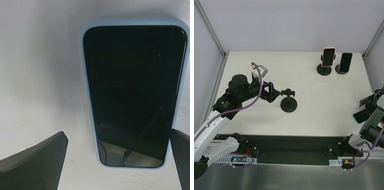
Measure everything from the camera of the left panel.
The side offset from the fingertips to the phone @ <135, 94> works out to 1.4 centimetres to the right.
Along the gripper's pointing direction, the phone @ <135, 94> lies ahead of the fingertips by 1.9 centimetres.
